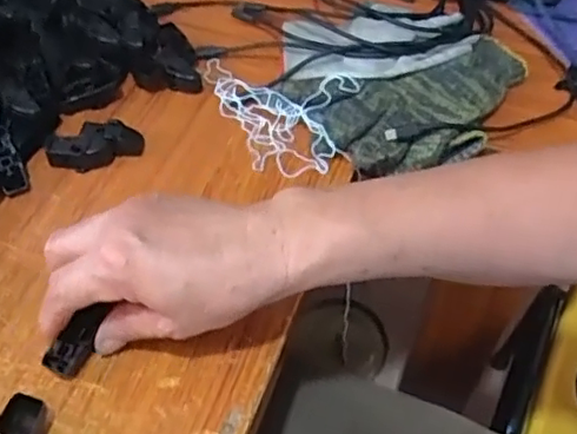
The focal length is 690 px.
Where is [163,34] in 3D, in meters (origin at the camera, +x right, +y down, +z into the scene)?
(-0.101, -0.146, 0.547)

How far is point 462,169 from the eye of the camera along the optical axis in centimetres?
36.5

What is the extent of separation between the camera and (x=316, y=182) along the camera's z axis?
47.7cm

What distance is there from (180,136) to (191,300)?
19.9 cm

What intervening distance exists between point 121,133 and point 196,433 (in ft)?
0.702

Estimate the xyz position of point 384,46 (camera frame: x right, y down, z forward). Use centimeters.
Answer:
(7.4, -13.2, 53.0)

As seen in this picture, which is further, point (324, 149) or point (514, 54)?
point (514, 54)

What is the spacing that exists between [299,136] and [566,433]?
1.335 feet

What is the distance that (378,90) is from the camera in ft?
1.690

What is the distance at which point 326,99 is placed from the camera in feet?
1.669

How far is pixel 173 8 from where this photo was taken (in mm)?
597

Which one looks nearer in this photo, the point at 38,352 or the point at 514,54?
the point at 38,352

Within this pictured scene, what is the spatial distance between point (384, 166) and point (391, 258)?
5.91 inches

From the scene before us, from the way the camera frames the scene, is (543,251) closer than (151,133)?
Yes

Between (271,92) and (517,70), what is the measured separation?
0.207 meters

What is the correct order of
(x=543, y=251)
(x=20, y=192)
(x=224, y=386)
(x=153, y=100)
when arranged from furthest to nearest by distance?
1. (x=153, y=100)
2. (x=20, y=192)
3. (x=224, y=386)
4. (x=543, y=251)

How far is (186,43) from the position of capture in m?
0.546

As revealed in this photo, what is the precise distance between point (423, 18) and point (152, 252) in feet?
1.145

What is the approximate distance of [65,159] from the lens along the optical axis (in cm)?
47.4

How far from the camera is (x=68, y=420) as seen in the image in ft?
1.198

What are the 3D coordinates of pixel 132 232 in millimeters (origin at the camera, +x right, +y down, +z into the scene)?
(-75, 7, 332)

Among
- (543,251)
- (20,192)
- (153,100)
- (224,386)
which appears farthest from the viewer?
(153,100)

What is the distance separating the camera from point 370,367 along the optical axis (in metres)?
1.036
